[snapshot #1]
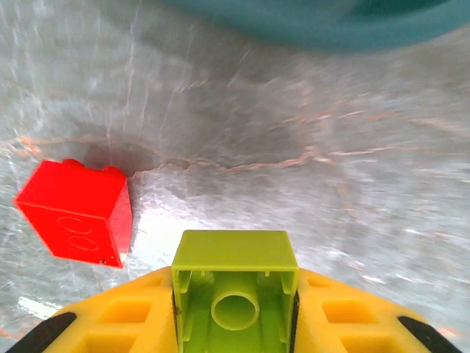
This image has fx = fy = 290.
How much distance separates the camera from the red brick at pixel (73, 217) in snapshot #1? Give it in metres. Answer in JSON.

{"answer_m": 0.102}

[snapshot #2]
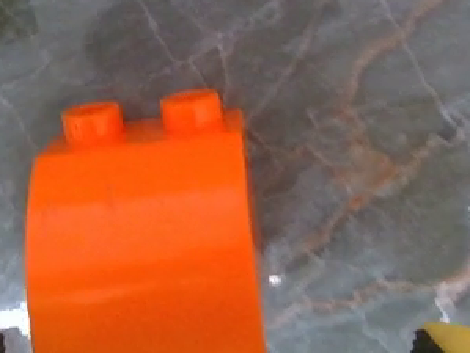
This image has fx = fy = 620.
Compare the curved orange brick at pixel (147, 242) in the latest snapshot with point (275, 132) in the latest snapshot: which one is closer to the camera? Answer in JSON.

{"answer": "curved orange brick at pixel (147, 242) in the latest snapshot"}

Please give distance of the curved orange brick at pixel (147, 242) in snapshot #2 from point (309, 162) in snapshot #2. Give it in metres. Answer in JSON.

{"answer_m": 0.036}

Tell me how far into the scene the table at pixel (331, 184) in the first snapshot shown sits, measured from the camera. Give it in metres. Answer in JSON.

{"answer_m": 0.134}

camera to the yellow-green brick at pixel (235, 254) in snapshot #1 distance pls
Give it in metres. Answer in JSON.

{"answer_m": 0.083}

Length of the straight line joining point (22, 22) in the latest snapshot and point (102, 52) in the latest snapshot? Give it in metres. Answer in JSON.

{"answer_m": 0.014}

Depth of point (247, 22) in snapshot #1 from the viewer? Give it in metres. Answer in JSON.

{"answer_m": 0.115}

